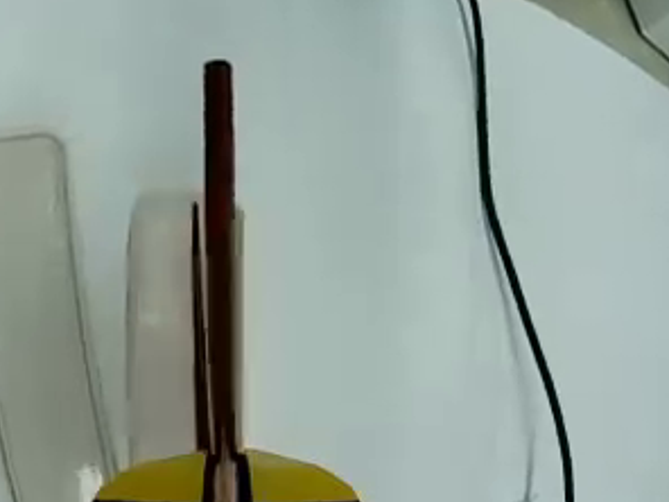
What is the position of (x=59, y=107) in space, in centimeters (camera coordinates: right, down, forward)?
(-14.0, -7.7, 21.2)

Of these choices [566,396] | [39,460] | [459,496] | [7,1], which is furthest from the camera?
[566,396]

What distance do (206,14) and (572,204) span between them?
328mm

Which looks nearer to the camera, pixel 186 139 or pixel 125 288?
pixel 125 288

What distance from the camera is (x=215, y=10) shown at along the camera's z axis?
0.262m

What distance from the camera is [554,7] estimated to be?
182.8 centimetres

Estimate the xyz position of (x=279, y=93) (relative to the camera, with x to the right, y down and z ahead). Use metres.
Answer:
(-0.030, -0.092, 0.271)

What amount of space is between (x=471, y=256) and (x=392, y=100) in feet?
0.378

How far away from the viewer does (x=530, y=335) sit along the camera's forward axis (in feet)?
1.001

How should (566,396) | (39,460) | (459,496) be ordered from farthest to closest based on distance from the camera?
1. (566,396)
2. (459,496)
3. (39,460)

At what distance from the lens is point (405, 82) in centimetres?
31.7

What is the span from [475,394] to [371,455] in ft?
0.281

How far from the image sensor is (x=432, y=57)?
33.5 centimetres

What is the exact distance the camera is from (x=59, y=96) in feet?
0.697

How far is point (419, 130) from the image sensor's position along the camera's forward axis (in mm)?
314

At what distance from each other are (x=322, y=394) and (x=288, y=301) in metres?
0.054

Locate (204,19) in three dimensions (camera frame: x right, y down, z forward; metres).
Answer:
(-0.072, -0.141, 0.258)

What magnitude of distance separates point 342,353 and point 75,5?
25.4 centimetres

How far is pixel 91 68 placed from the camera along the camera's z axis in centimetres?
22.2

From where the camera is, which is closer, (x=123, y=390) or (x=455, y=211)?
(x=123, y=390)

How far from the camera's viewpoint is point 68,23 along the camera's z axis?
8.65 inches

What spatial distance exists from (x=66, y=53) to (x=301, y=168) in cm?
14.9

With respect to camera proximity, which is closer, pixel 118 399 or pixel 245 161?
pixel 118 399
